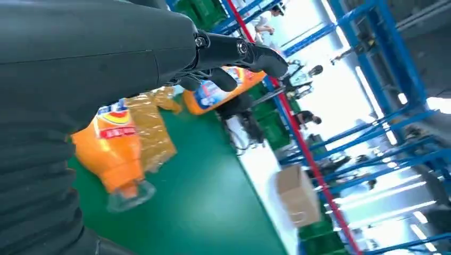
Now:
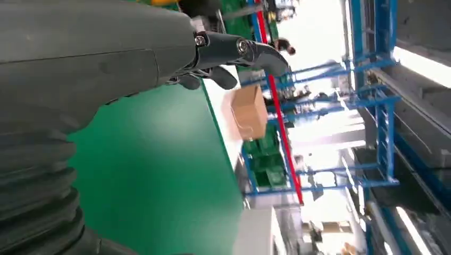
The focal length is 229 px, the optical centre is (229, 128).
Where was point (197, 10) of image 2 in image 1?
[231, 110]
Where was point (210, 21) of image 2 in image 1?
[243, 115]
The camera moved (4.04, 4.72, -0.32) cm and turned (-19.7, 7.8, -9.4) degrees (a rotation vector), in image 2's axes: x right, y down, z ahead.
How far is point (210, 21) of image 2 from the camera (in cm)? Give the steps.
Same point in image 1: (243, 115)
Lens distortion: small
Corrected for the turn = (243, 115) rotated by (19.7, -7.8, 9.4) degrees = (220, 31)
Shift in x = 220 - 210 = 10 px
Pixels from centre = 220 - 229 = -9 px
Depth = (focal length * move right - pixels from centre * move ahead) / shift = (229 * 4.04 - (-9) * (-0.32)) / 10 = (925.16 - 2.88) / 10 = 922.28 / 10 = 92.2 cm
